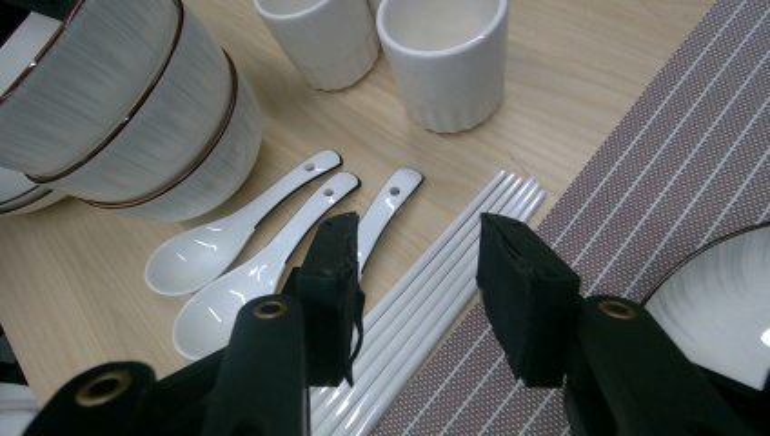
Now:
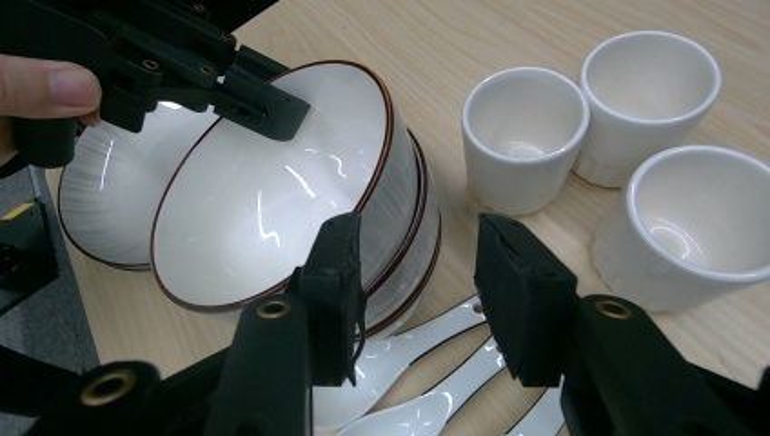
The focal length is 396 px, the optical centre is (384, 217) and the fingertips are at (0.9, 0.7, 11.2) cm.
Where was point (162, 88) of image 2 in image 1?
out of view
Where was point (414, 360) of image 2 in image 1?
[259, 223]
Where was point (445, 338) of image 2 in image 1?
[282, 198]
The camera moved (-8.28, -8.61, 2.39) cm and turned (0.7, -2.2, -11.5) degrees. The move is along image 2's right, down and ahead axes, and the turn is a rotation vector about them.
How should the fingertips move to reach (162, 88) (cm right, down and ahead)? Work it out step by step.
Same point in image 1: out of view, so can't triangulate
Depth by eye ≈ 15.8 cm
Right of the camera = (x - centre x) · depth / focal length = (162 - 384) · 15.8 / 396 = -8.9 cm
Down from the camera = (y - centre y) · depth / focal length = (88 - 217) · 15.8 / 396 = -5.1 cm
From the fingertips = (right, down, depth) - fingertips = (-8.9, -5.1, 15.8) - (0.9, 0.7, 11.2) = (-9.8, -5.8, 4.6) cm
Between the fingers? no
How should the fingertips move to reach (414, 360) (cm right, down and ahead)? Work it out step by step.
Same point in image 1: (259, 223)
Lens distortion: small
Corrected for the turn = (259, 223) rotated by (-0.7, 2.2, 11.5) degrees = (276, 204)
Parallax in y = 204 - 360 = -156 px
Pixels from centre = 204 - 217 = -13 px
Depth = (focal length · move down - pixels from centre · move ahead) / parallax = (396 · (-8.61) - (-13) · 2.39) / (-156) = (-3409.56 - (-31.07)) / (-156) = -3378.49 / (-156) = 21.7 cm
Right of the camera = (x - centre x) · depth / focal length = (414 - 384) · 21.7 / 396 = 1.6 cm
Down from the camera = (y - centre y) · depth / focal length = (360 - 217) · 21.7 / 396 = 7.8 cm
From the fingertips = (right, down, depth) - fingertips = (1.6, 7.8, 21.7) - (0.9, 0.7, 11.2) = (0.7, 7.1, 10.5) cm
Between the fingers? no
